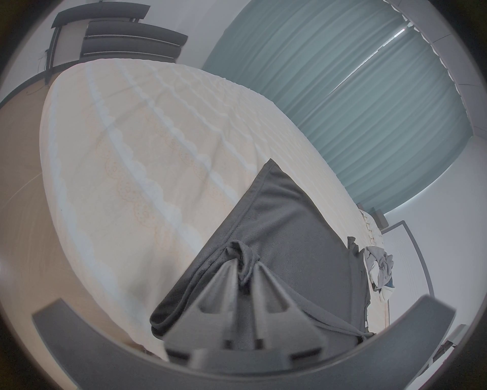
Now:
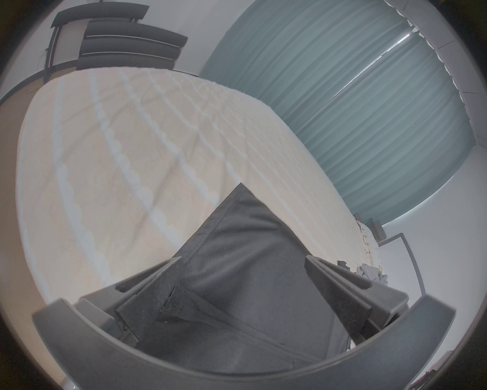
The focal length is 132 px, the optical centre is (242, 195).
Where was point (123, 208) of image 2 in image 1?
[187, 167]
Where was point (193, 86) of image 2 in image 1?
[210, 81]
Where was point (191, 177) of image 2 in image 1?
[233, 151]
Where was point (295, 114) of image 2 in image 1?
[295, 109]
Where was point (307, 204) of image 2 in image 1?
[317, 185]
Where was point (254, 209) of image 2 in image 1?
[282, 180]
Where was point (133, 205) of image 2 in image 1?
[195, 166]
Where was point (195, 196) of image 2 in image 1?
[239, 165]
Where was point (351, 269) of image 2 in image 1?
[359, 247]
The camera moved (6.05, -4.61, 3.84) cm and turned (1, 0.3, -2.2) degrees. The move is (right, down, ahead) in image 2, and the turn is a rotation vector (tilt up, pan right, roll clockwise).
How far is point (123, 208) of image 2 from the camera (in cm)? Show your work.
In image 1: (187, 167)
Lens distortion: too large to triangulate
Estimated depth ~ 10.9 cm
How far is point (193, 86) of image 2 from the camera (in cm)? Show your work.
In image 1: (210, 81)
Lens distortion: too large to triangulate
Estimated depth ~ 34.5 cm
